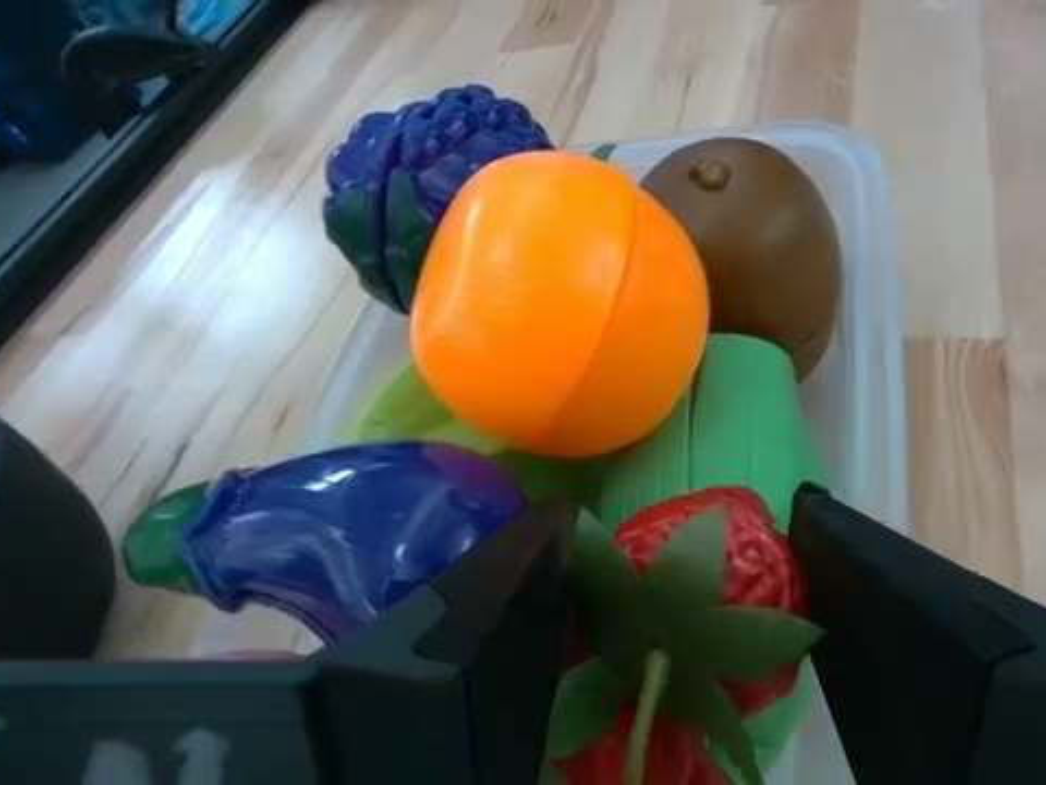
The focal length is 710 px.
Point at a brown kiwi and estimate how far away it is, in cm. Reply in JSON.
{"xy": [735, 188], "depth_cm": 14.6}
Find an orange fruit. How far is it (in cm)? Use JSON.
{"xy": [561, 304], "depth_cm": 10.9}
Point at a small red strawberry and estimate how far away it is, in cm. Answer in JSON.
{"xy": [763, 581], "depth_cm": 9.0}
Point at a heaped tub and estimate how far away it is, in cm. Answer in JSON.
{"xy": [850, 391], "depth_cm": 18.9}
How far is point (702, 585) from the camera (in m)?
0.088
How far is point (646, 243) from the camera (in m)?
0.115
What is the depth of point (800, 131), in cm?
25.3
